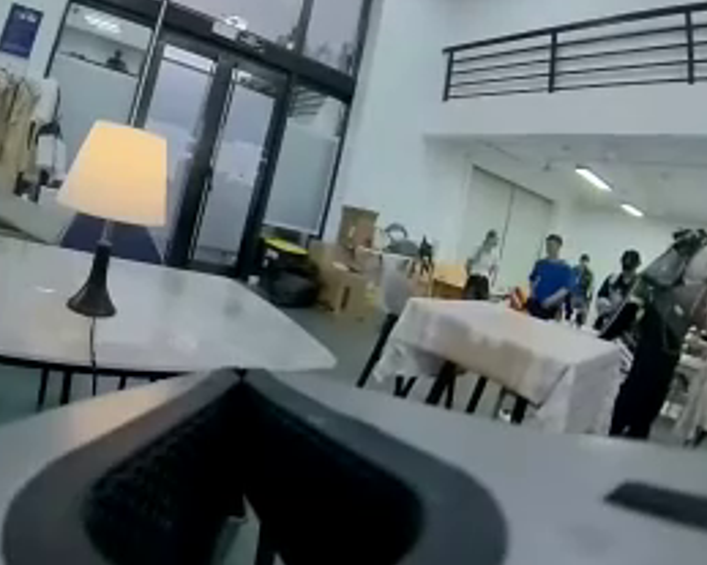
From where the picture was taken, the surface at column 271, row 110 is about 4.19 meters away.
From where the picture was taken, the surface at column 241, row 178 is about 4.17 meters away.
From where the picture was taken, the surface at column 506, row 118 is about 4.55 meters away.
From where the picture was taken, the surface at column 566, row 39 is about 4.13 meters away.
From where the picture was taken, the surface at column 555, row 339 is about 1.67 meters away.
